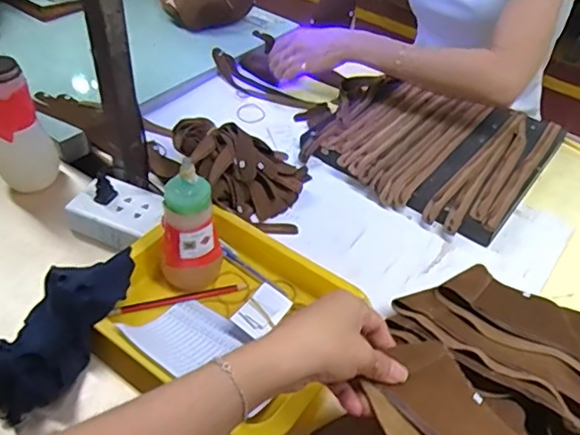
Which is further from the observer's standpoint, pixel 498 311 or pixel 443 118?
pixel 443 118

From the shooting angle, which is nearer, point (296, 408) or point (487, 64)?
point (296, 408)

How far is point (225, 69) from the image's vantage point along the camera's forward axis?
912 millimetres

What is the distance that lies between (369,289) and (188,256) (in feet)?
0.66

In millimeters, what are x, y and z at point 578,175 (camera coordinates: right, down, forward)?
(422, -62, 791)

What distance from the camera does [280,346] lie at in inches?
14.03

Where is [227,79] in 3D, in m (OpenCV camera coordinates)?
(-0.102, -0.226, 0.896)

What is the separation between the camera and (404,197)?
70.4 centimetres

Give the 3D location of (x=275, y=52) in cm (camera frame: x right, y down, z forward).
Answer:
(-2.1, -24.9, 82.5)

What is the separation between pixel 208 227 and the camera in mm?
562

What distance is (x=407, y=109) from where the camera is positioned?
0.84 m

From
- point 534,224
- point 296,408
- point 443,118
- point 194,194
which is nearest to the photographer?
point 296,408

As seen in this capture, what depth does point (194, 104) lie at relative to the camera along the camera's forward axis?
0.85m

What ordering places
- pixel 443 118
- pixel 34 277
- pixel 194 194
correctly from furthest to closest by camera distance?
pixel 443 118 → pixel 34 277 → pixel 194 194

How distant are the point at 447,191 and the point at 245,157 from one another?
0.26 meters

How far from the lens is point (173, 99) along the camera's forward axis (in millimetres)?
846

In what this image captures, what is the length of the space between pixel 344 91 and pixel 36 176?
475 millimetres

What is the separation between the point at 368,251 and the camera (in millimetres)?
660

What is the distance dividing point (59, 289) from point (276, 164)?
0.961 feet

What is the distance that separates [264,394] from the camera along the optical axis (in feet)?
1.15

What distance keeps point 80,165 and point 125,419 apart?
1.734 feet

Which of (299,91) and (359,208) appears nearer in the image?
(359,208)

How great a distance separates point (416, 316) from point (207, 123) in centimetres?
36.3
